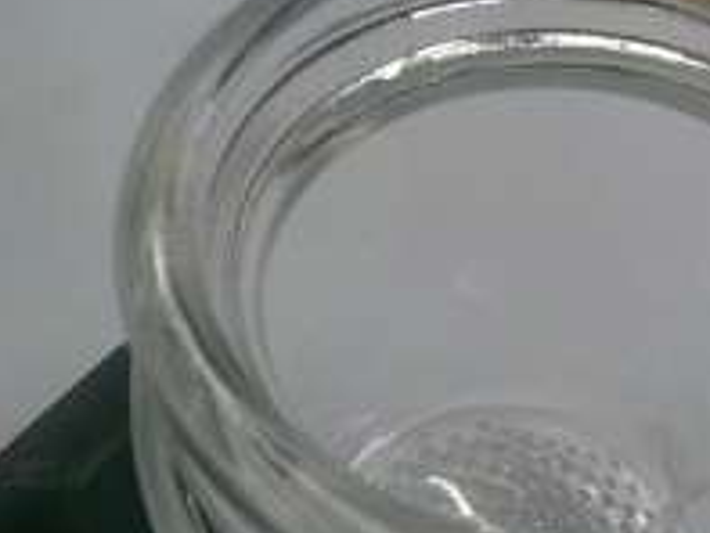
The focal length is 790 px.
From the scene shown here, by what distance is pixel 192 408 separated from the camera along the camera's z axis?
0.073 meters

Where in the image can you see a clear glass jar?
(600, 333)

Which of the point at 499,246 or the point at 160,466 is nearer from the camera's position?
the point at 160,466

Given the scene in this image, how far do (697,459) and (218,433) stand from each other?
0.136 m

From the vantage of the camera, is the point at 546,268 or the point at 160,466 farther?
the point at 546,268

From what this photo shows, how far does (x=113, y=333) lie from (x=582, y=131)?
0.494 ft

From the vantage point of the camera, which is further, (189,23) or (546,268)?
(189,23)

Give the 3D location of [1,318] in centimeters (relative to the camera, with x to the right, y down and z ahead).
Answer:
(-9.3, 1.4, 22.2)

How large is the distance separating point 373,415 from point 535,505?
4.2 centimetres

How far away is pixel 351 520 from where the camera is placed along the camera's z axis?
0.206 feet

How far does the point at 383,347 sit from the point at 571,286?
0.178 feet

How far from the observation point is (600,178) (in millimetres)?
231

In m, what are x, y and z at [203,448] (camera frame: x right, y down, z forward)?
(-0.013, 0.016, 0.071)

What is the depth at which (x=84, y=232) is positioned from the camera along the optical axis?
24.1cm

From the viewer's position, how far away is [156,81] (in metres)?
0.290

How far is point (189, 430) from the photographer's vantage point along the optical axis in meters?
0.072

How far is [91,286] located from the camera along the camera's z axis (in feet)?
0.741

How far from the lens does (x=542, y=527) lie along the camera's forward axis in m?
0.153
